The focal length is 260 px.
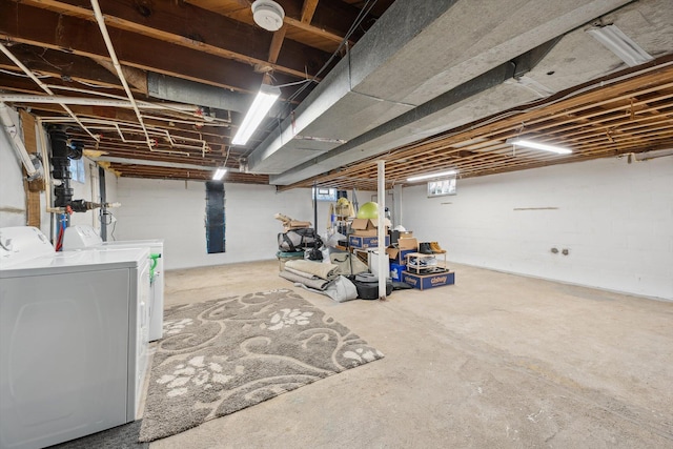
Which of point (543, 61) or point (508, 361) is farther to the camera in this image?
point (508, 361)

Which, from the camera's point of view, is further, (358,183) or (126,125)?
(358,183)

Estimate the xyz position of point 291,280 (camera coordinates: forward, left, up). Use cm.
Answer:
(548, 94, -117)

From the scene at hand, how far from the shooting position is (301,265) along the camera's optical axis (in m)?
5.42

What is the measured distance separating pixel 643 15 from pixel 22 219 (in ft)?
14.6

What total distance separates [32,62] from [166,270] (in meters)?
5.91

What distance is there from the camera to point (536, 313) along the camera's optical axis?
3.68 m

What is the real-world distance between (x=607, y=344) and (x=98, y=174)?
797 cm

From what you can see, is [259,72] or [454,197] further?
[454,197]

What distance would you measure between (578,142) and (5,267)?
640 cm

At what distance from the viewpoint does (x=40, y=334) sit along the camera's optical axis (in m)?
1.51

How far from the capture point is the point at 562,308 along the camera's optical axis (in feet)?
12.8

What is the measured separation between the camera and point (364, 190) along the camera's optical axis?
10.1 meters

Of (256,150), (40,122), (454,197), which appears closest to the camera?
(40,122)

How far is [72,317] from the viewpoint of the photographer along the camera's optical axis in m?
1.57

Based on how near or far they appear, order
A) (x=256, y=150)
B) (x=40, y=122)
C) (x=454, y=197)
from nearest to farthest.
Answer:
(x=40, y=122) → (x=256, y=150) → (x=454, y=197)

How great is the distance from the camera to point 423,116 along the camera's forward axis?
2.37 meters

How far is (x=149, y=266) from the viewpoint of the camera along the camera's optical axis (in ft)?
7.57

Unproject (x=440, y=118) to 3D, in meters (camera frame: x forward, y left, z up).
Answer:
(2.35, -0.94, 0.96)

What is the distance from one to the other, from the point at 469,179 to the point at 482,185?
419mm

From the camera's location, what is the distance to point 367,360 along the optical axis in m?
2.48

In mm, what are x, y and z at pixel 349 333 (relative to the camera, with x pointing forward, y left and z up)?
(3020, -153, -1271)

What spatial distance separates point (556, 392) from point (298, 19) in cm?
322
